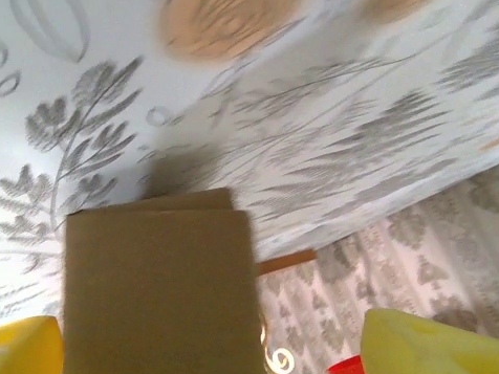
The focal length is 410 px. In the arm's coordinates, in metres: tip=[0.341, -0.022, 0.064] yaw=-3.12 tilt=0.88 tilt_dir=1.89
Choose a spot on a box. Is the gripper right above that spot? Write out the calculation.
Box: at (158, 320)
Spot straight below the gripper: (142, 141)
Offset right in the picture ≈ -0.012 m, ignoring height (the point only appears right of the landing spot because of the viewpoint)
Offset up in the picture ≈ -0.011 m
Picture right, in the arm's axes = (cos(yaw), sin(yaw)) = (cos(-3.12), sin(-3.12)) = (-1.000, -0.022)
Picture up, in the arm's axes = (-sin(yaw), cos(yaw)) = (0.022, -1.000)
Move = offset right × picture right + offset up × picture up = -0.012 × (-1.000, -0.022) + (-0.011) × (0.022, -1.000) = (0.012, 0.011) m
Target = tip + move = (0.341, -0.022) + (0.012, 0.011) = (0.353, -0.011) m
Length of the move = √(0.012² + 0.011²) = 0.016 m
Lined up (within 0.02 m)? 0.016 < 0.02, so yes
